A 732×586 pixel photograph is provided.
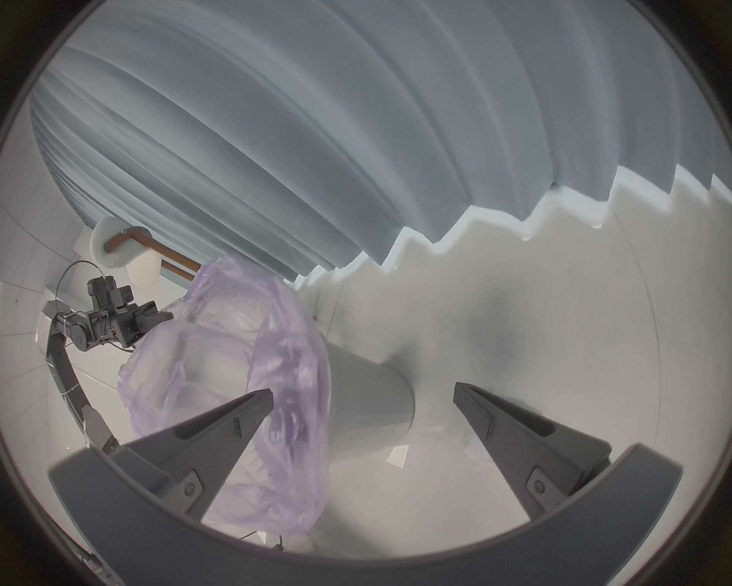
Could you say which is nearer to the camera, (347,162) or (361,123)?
(361,123)

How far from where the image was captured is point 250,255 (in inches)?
30.87

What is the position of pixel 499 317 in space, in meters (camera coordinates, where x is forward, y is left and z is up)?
(0.319, -0.246, -0.041)

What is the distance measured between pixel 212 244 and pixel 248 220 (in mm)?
394

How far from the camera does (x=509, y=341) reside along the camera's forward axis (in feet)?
0.953

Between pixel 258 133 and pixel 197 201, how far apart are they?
424mm

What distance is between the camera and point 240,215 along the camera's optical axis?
58.8 cm

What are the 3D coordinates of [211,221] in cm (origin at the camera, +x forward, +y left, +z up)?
(64.1, 63.1, 30.3)

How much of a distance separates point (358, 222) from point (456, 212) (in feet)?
0.792

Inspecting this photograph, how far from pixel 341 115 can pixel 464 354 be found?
466 millimetres

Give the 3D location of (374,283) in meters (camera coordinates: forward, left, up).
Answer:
(0.596, -0.026, 0.037)

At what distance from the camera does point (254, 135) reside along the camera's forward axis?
0.297 metres

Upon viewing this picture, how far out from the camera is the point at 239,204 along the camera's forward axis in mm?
476

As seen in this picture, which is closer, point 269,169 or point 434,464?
point 434,464

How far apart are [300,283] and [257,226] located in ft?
1.267

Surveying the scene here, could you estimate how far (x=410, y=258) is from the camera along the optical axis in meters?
0.541

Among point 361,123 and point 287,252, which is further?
point 287,252

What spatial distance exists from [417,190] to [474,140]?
144 mm

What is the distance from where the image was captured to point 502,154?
22.7cm

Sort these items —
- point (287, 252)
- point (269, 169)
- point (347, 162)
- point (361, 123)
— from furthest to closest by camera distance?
point (287, 252) → point (347, 162) → point (269, 169) → point (361, 123)

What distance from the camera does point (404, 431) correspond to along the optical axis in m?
0.328

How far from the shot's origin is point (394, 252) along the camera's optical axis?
1.957 ft

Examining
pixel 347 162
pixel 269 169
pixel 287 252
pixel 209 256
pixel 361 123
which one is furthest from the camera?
pixel 209 256
